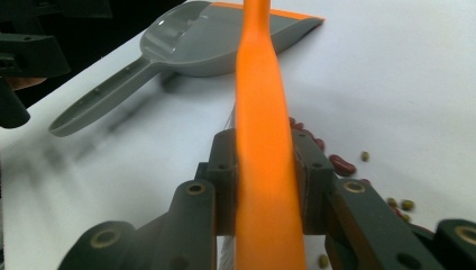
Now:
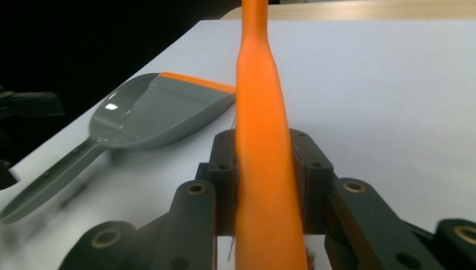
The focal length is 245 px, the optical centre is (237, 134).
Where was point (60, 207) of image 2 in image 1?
[108, 130]
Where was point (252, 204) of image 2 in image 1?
moved
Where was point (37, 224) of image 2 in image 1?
[84, 146]
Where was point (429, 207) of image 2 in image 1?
out of view
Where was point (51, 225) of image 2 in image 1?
[99, 148]
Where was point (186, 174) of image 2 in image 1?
hidden
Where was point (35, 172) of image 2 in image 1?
[75, 97]
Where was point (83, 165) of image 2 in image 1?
[136, 85]
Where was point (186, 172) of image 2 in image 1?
hidden
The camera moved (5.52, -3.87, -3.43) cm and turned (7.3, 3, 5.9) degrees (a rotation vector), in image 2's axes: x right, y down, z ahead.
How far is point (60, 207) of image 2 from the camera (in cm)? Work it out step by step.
In image 1: (108, 130)
Lens distortion: small
With the camera's turn undone = (108, 130) rotated by (-7.3, -3, -5.9) degrees = (92, 176)
Shift in x = 92 - 60 = 32 px
Pixels from centre = 92 - 237 = -145 px
Depth = (focal length * move right - pixels from centre * move ahead) / shift = (245 * 5.52 - (-145) * (-3.43)) / 32 = (1352.4 - 497.35) / 32 = 855.05 / 32 = 26.7 cm
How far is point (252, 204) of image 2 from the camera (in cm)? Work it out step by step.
In image 1: it moved, so can't triangulate
Depth: about 7.7 cm
